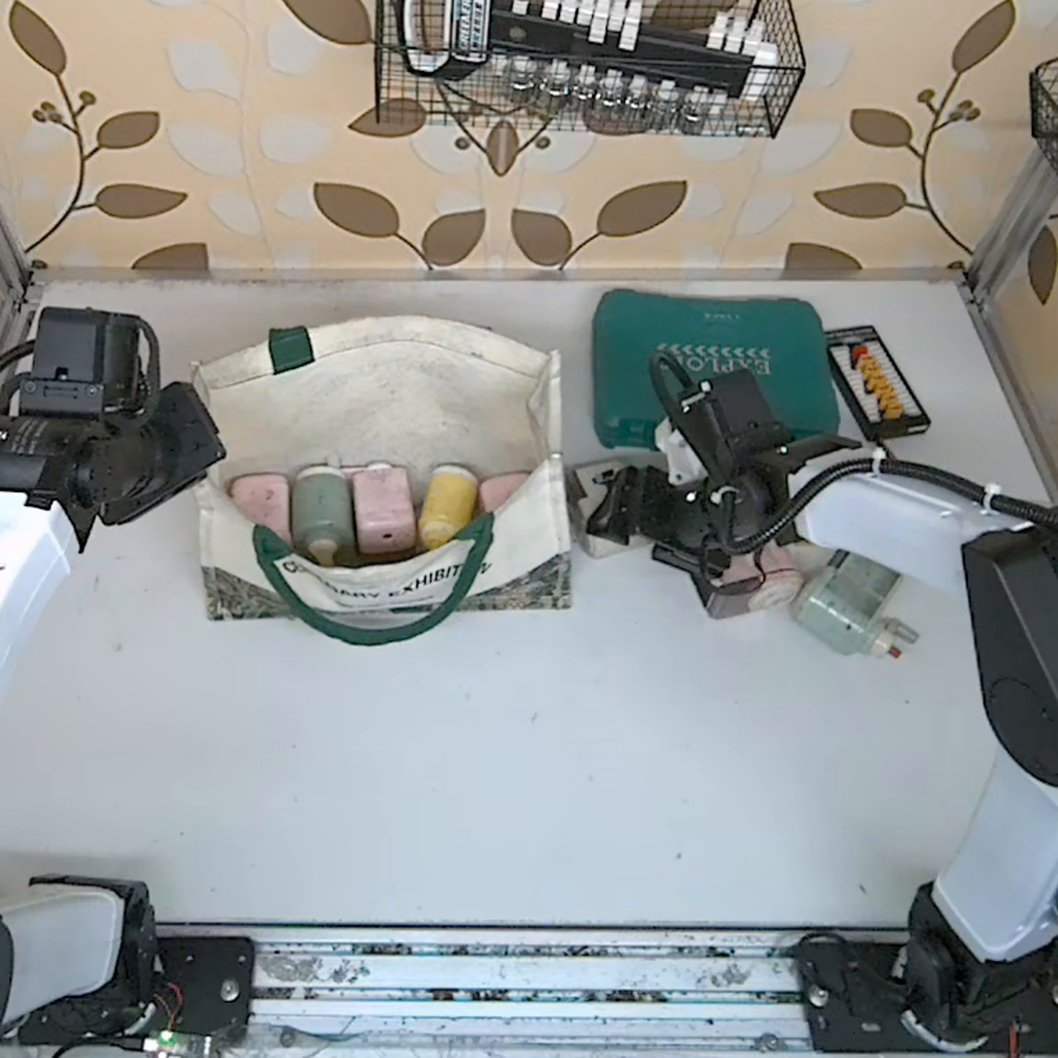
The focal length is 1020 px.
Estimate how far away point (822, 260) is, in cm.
123.7
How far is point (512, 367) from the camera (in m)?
0.88
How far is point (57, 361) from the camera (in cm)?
59.8
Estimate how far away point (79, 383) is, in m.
0.59
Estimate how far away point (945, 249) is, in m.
1.22
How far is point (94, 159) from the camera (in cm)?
113.1
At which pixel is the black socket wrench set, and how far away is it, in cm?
(540, 46), 86.5 cm
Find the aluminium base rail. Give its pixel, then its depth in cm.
(369, 995), 76.3 cm
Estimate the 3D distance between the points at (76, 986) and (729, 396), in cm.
59.1
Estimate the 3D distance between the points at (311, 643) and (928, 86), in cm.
83.5
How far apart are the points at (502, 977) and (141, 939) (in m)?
0.27
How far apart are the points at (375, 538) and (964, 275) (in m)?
0.81
